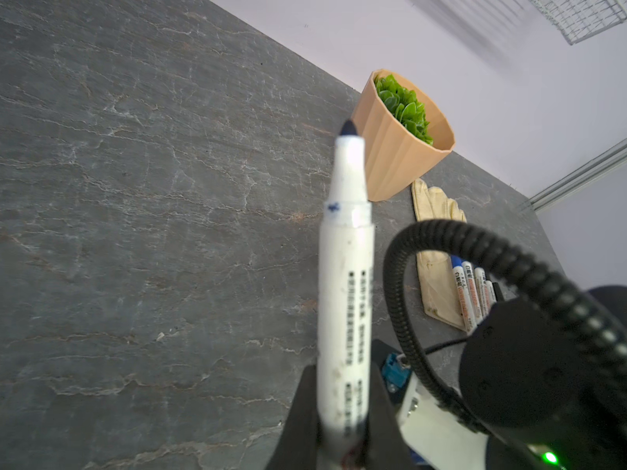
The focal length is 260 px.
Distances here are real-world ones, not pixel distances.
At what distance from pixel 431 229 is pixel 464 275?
36.7cm

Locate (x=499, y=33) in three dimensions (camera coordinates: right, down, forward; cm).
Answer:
(35.5, -35.9, 47.0)

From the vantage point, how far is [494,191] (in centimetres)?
63.2

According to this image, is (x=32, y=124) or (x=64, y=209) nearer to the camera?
(x=64, y=209)

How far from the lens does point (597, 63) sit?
1.589 ft

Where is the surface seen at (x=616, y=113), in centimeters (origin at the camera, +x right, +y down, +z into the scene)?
(70.1, -26.3, 55.1)

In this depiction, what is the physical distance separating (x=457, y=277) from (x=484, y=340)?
29.3 cm

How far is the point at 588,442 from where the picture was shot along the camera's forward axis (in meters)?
0.071

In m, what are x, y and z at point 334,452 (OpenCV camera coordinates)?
(0.005, 0.049, 0.064)

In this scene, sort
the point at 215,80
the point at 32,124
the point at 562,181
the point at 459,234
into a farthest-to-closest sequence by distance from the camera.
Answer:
the point at 562,181 > the point at 215,80 > the point at 32,124 > the point at 459,234

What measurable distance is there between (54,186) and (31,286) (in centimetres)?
8.0

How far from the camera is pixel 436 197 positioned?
1.533 ft

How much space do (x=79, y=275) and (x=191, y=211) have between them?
93 mm

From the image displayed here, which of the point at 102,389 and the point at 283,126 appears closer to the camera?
the point at 102,389

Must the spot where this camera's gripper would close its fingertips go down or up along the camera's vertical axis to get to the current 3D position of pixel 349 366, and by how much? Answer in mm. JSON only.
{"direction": "up", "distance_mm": 21}

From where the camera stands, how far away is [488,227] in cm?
52.1

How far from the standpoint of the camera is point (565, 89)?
52.7 centimetres

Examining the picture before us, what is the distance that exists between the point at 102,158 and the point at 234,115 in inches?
6.20

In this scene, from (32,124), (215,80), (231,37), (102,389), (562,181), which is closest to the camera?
(102,389)

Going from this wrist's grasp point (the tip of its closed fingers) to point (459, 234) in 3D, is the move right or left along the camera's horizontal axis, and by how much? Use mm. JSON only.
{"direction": "right", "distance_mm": 36}

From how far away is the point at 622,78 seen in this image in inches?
19.60

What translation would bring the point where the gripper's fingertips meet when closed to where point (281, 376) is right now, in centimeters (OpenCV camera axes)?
(-3.3, 6.3, 13.6)

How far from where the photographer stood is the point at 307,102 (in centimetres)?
44.9

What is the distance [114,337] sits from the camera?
199mm

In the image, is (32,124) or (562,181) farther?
(562,181)

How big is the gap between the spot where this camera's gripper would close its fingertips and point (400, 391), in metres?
0.100

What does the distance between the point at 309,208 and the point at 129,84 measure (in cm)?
23.6
